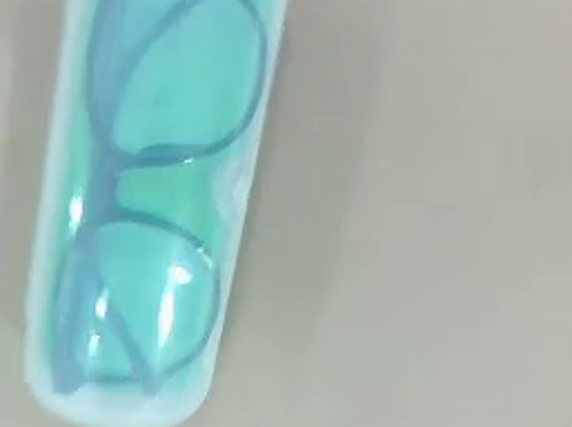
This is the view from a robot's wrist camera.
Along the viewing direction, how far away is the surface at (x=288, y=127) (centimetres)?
Approximately 25.9 centimetres
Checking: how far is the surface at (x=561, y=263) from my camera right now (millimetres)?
Approximately 290 millimetres
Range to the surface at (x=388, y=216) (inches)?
Approximately 10.8 inches
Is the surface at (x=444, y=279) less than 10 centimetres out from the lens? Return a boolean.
False
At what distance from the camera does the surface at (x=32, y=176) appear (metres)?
Approximately 0.248 metres
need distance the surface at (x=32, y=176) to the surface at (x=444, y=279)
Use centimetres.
Approximately 14.6 centimetres
